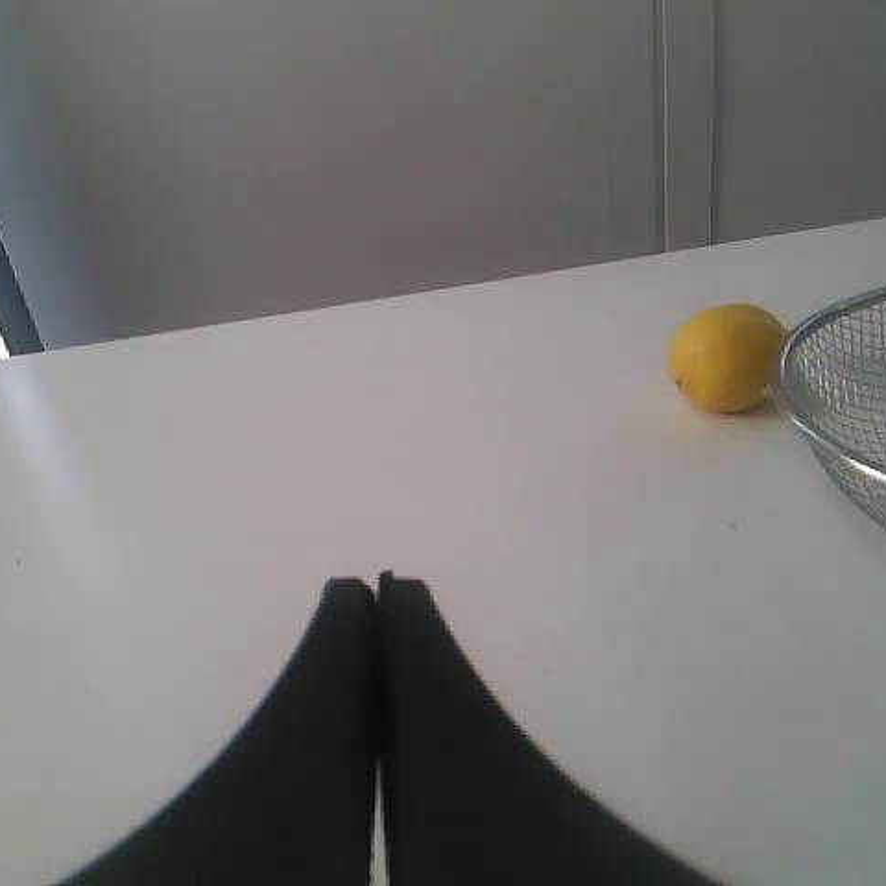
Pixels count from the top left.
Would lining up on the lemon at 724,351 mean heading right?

yes

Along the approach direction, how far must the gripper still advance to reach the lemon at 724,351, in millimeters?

344 mm forward.

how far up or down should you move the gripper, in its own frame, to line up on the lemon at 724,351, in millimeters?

The gripper's vertical error to the lemon at 724,351, expressed in its own frame, is 67 mm down.

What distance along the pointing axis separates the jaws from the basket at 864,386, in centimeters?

That'd be 34.9 cm.

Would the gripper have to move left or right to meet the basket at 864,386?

I'd say right.

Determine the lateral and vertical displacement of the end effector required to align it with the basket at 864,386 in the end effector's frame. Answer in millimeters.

The gripper should go 260 mm right and 88 mm down.

